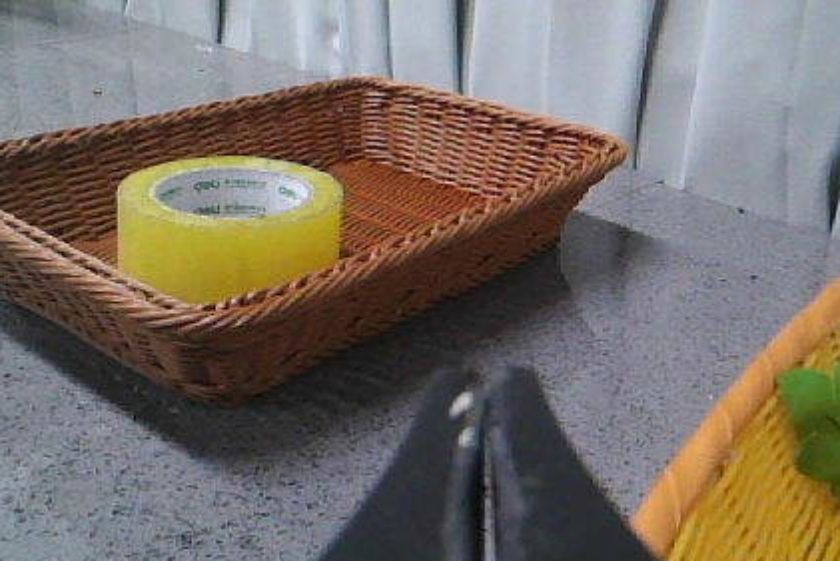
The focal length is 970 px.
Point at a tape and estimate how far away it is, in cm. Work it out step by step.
Pixel: (210, 230)
Edge pixels: (118, 229), (340, 229)
Size in the image = 340 - 118 = 222 px
True size ≈ 10.4 cm
Distance from the camera = focal length · true size / size in the image = 970 · 10.4 / 222 = 45.4 cm
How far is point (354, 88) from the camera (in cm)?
71.0
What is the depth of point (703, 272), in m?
0.596
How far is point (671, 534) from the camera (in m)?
0.277
